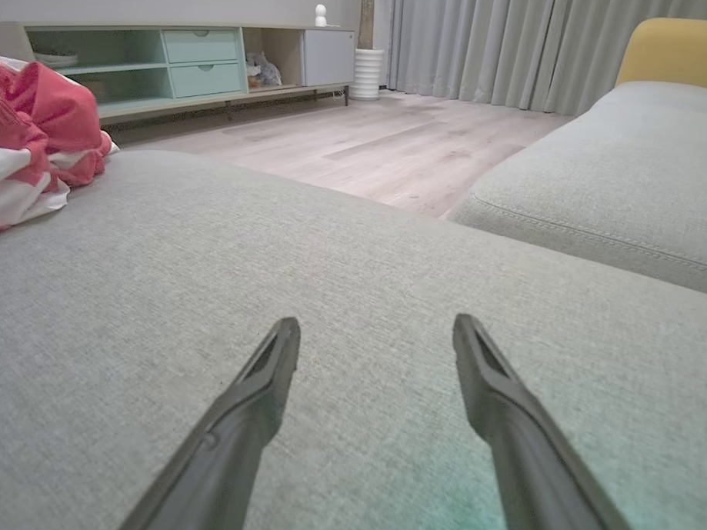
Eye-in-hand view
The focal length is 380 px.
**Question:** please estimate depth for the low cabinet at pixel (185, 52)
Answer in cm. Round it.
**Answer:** 190 cm

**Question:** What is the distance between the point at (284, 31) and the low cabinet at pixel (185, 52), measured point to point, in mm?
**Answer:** 815 mm

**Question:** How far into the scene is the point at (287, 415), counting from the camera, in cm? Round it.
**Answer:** 12 cm

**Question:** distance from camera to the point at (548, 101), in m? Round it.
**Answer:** 3.07 m

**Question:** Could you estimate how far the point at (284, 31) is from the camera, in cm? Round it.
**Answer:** 248 cm

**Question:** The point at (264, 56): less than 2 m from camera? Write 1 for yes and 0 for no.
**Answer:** 0

